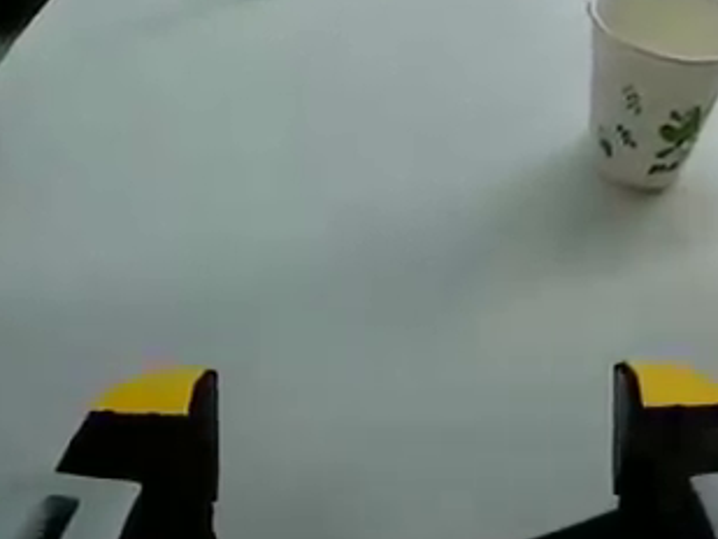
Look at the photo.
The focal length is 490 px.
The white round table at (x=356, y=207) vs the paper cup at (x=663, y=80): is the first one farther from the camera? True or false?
True.

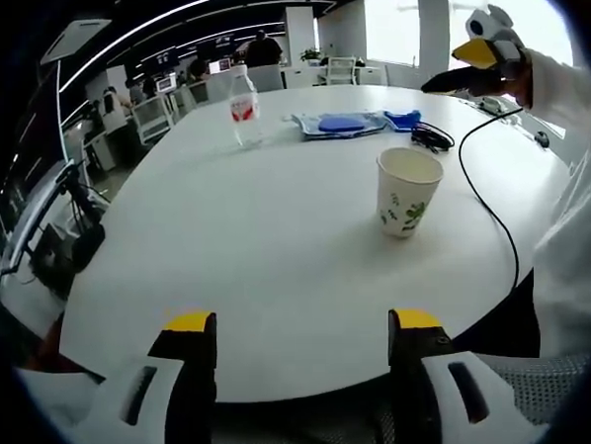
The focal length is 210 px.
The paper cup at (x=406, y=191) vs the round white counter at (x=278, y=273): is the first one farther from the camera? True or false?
False.

